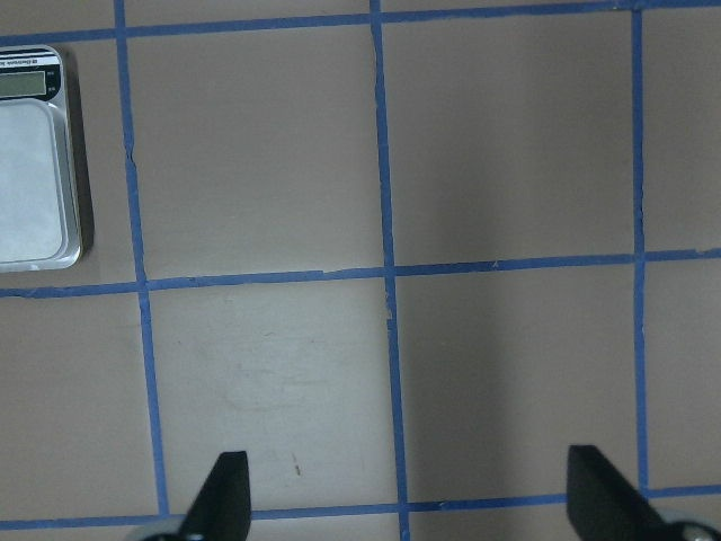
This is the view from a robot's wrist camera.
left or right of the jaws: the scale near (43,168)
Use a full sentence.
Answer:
Measured against the claw, the scale lies left.
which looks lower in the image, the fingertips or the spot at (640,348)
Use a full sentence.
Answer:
In the image, the fingertips appear lower than the spot at (640,348).
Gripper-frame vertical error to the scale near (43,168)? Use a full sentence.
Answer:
In gripper coordinates, the vertical correction needed to align with the scale near (43,168) is 4.5 inches up.
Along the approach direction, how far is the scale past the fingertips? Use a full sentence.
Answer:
The approach-axis offset between the TCP and the scale is 12.4 inches.
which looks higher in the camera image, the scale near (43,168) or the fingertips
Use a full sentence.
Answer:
In the camera image, the scale near (43,168) appears higher than the fingertips.
